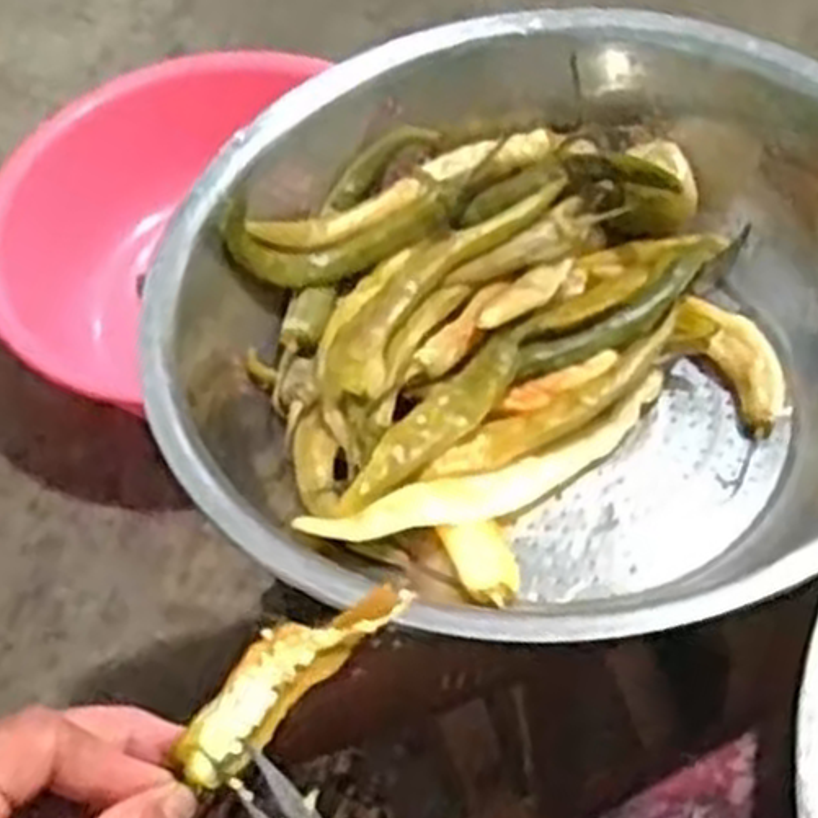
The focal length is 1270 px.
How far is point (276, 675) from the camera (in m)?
0.406
